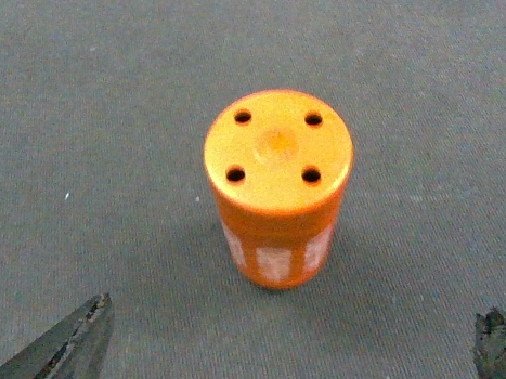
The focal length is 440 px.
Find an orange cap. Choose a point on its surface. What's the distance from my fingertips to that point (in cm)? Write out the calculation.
Where the fingertips would meet: pixel (291, 290), depth ~ 10.1 cm
Orange cap: pixel (279, 184), depth ~ 12.0 cm
Forward = object depth - fingertip depth = 12.0 - 10.1 = 1.9 cm
Right of the fingertips ~ -0.2 cm
Down from the fingertips ~ -2.5 cm
Distance = sqrt(forward**2 + right**2 + down**2) = sqrt(1.9**2 + (-0.2)**2 + (-2.5)**2) = 3.1 cm
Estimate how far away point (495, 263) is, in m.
0.185
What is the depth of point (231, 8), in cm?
27.4
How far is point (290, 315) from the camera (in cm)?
17.9
